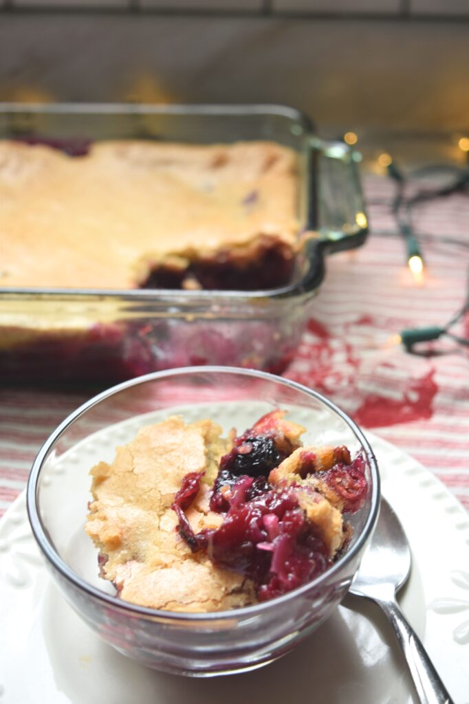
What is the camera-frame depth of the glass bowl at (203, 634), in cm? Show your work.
Edge pixels: (26, 510), (378, 510)
Physical size across the view: about 13.4 cm
Size in the image = 378 - 26 = 352 px
Focal length: about 1160 px
Distance = focal length * physical size / size in the image = 1160 * 13.4 / 352 = 44.2 cm
